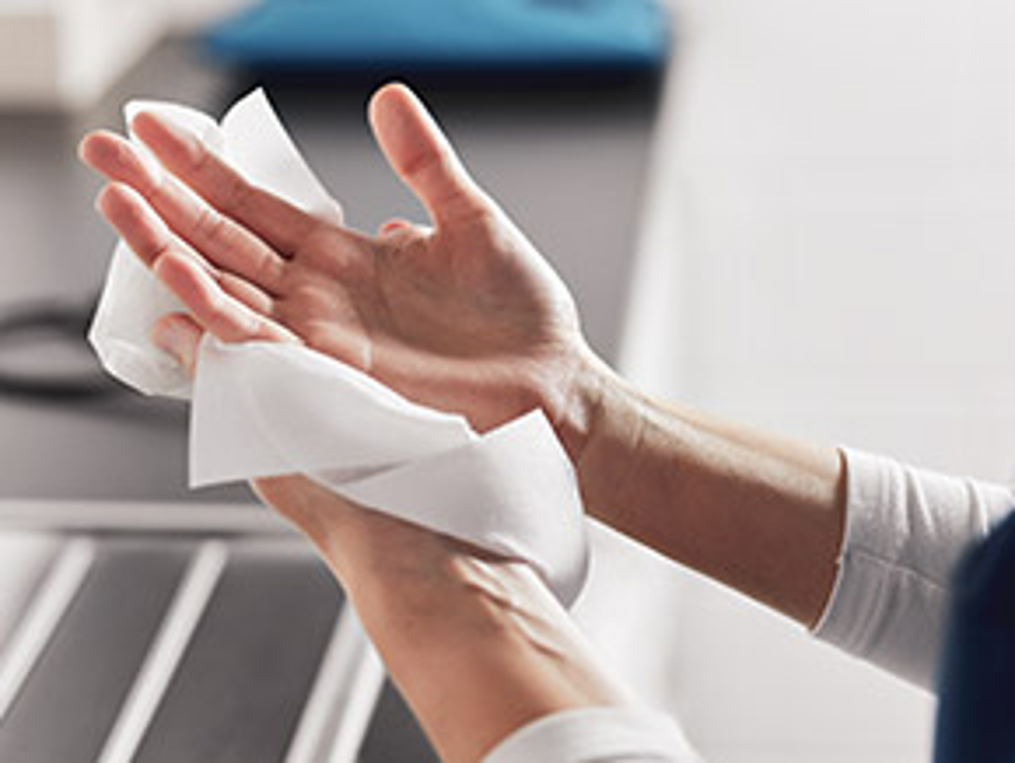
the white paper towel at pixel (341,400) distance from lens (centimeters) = 104
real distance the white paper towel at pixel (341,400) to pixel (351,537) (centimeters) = 5
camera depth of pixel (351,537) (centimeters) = 103
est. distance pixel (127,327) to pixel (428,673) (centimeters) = 21
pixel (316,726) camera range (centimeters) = 111
